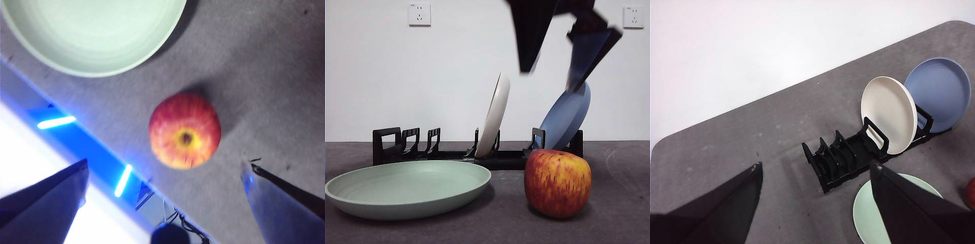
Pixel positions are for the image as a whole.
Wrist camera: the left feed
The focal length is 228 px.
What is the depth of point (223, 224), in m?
0.292
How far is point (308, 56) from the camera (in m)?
0.243
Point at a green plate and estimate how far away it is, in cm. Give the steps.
Location: (97, 35)
Endpoints: (17, 39), (167, 39)
Size in pixels = 167 - 17 = 150 px
Real size: about 16.0 cm
Distance = focal length * real size / size in pixels = 228 * 16.0 / 150 = 24.3 cm
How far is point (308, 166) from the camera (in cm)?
26.7
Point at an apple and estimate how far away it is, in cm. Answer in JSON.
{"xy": [185, 129], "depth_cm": 20.7}
